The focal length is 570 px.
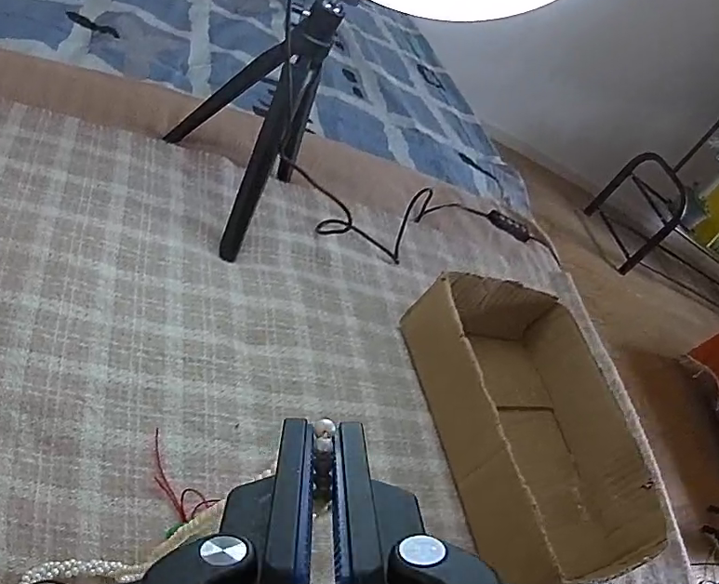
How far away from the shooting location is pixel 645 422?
1.34 meters

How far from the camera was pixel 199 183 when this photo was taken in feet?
1.52

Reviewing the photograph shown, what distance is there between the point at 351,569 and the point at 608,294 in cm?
184.1

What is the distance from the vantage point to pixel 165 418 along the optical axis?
31.1 centimetres

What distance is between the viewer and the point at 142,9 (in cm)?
64.3

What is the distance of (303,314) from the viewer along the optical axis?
0.43m

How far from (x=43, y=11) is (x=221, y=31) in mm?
265

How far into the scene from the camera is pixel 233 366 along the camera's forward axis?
1.187ft

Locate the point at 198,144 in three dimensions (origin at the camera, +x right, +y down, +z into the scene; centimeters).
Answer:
(-14.5, -13.5, 49.6)

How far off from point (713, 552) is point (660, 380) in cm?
57.0

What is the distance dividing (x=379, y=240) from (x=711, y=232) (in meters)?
2.06

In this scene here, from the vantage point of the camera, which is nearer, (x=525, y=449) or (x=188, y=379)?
(x=188, y=379)

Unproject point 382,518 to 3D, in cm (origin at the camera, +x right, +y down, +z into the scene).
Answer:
(0.4, 3.7, 8.8)

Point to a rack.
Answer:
[675,169]

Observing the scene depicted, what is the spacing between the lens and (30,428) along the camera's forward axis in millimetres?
259

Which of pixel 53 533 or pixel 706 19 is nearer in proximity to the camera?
pixel 53 533

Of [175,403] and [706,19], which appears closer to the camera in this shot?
[175,403]

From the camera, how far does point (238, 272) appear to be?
421mm
